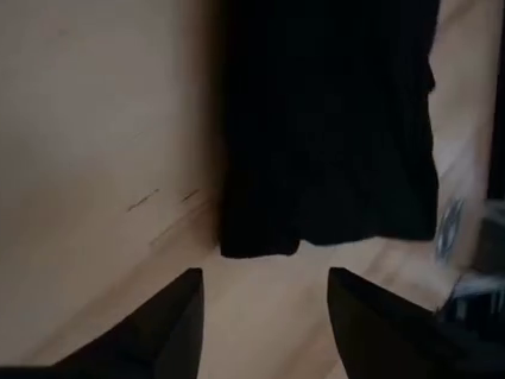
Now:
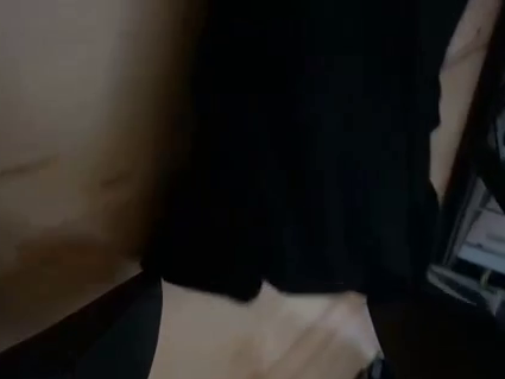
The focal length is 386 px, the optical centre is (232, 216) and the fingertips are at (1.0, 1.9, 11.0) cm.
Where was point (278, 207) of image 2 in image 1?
[294, 188]
